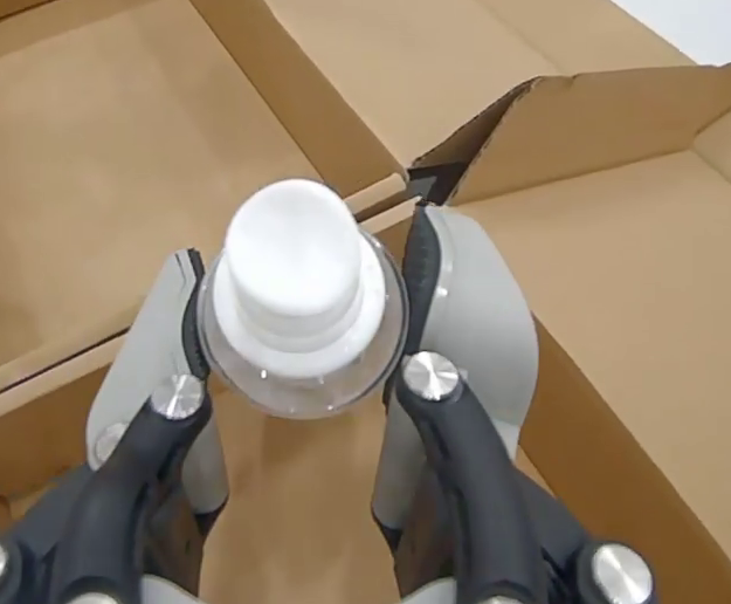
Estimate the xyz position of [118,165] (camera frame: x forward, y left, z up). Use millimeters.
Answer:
(310, 146, 79)

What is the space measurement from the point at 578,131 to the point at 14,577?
248 mm

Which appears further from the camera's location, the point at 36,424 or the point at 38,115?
the point at 38,115

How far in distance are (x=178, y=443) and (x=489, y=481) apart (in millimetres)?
44

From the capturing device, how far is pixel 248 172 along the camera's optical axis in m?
0.311

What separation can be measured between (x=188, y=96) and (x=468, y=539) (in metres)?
0.332

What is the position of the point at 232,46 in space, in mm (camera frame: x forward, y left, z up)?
(345, 89, 166)

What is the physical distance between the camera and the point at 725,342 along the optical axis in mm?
232

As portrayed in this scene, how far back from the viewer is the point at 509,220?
0.233m

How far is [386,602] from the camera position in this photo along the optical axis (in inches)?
8.86

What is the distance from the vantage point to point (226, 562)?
0.747 feet

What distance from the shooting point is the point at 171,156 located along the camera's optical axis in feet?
1.032

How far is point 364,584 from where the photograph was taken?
0.227 metres

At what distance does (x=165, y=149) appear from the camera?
1.039 ft

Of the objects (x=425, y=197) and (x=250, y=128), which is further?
(x=250, y=128)

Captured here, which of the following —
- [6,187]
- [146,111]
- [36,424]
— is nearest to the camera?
[36,424]

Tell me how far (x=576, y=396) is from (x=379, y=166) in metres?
0.124
